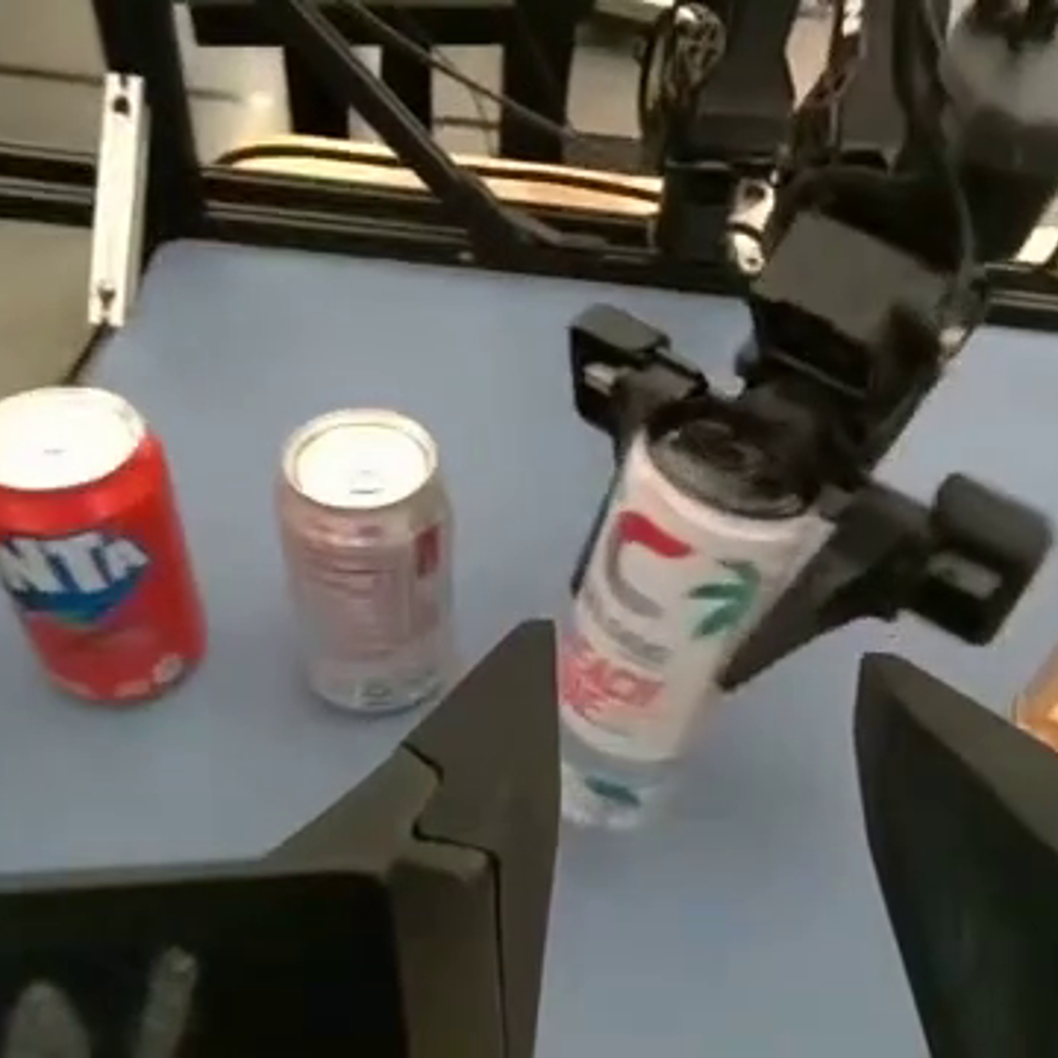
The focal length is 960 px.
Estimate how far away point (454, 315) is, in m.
0.702
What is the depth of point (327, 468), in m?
0.348
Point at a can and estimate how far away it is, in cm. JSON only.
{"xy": [66, 465], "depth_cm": 32.5}
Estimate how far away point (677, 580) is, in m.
0.292
